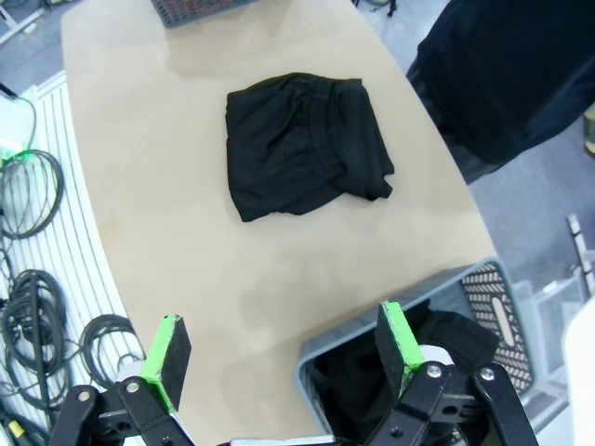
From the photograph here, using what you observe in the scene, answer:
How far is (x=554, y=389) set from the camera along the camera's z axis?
684 millimetres

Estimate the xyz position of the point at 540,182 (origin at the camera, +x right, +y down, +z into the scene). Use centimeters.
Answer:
(132.2, -26.1, 149.4)

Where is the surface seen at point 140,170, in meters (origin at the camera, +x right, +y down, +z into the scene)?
(-0.256, -0.099, 0.510)

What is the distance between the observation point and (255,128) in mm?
494

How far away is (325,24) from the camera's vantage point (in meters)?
0.563

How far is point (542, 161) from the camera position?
1512mm

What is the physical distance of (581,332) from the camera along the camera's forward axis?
51.2cm

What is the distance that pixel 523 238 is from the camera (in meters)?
1.445

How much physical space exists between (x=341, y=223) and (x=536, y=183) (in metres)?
1.583

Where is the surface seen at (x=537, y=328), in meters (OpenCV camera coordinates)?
(1.128, 0.459, 1.258)

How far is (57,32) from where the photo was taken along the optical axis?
147.7cm

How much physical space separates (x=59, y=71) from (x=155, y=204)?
5.626 ft

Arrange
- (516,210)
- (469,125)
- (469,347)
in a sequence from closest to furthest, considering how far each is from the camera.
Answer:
1. (469,347)
2. (469,125)
3. (516,210)

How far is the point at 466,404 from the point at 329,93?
49.6 centimetres

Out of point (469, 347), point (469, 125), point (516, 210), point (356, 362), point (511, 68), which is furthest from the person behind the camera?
point (516, 210)

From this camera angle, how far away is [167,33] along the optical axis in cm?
54.8

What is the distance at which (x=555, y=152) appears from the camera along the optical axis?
152.7 centimetres

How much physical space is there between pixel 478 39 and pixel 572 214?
162.8cm

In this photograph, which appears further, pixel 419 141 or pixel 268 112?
pixel 419 141

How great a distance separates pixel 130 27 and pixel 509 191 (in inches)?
67.23

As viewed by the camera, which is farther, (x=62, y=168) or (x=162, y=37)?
(x=62, y=168)

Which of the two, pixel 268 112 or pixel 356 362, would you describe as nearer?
pixel 356 362

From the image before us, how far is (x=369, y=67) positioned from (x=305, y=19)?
0.158 m
